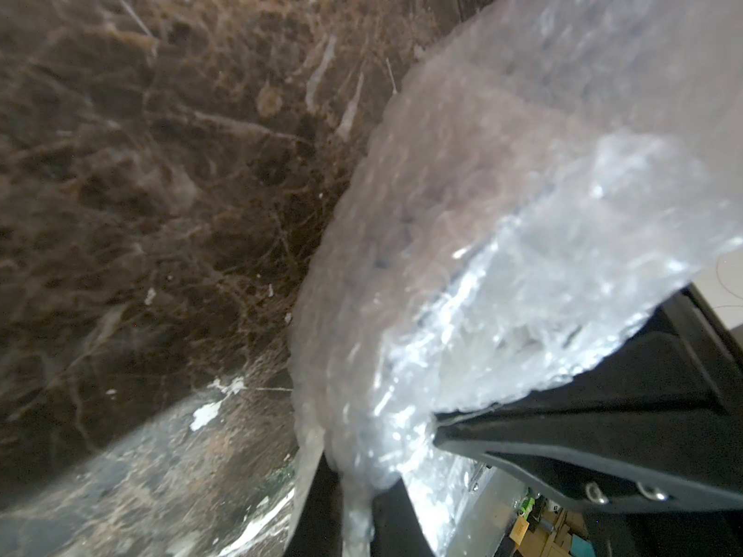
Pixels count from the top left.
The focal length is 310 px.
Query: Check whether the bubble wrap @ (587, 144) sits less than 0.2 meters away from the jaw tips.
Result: Yes.
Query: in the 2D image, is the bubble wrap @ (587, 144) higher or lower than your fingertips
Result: Higher.
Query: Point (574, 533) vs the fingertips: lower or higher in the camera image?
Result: Lower.
